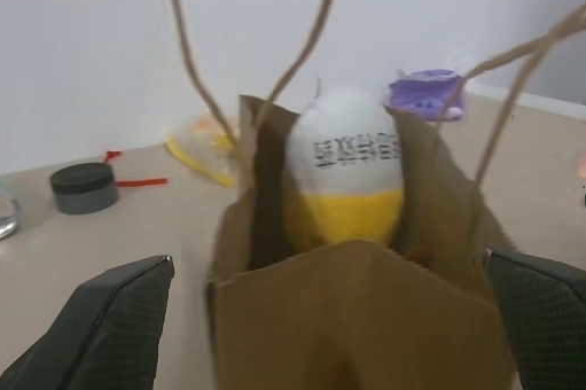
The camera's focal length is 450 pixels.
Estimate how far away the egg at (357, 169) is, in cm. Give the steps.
Physical size ≈ 5.8 cm
Edge pixels: (284, 169), (400, 169)
Size in the image = 400 - 284 = 116 px
Depth = focal length * physical size / size in the image = 450 * 5.8 / 116 = 22.5 cm
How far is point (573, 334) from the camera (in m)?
0.072
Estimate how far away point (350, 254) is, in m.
0.133
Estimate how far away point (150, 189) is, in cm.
52.0
